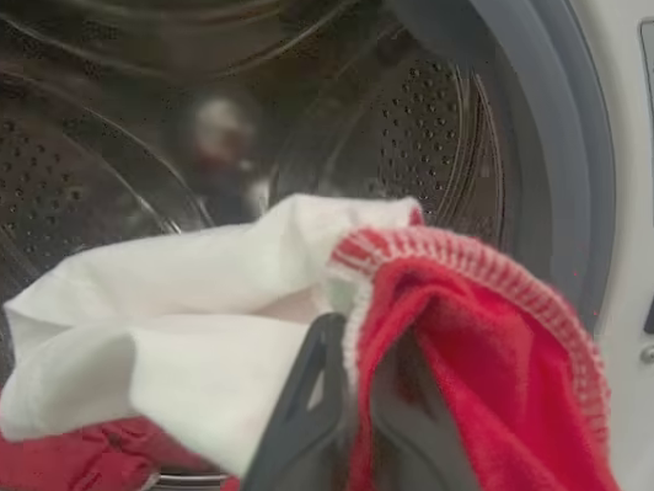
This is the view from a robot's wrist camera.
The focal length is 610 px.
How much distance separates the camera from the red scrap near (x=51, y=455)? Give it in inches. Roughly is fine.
11 inches
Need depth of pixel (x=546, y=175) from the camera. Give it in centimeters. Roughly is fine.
21 centimeters
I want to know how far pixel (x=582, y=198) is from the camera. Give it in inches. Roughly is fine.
8 inches
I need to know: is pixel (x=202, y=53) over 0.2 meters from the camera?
yes
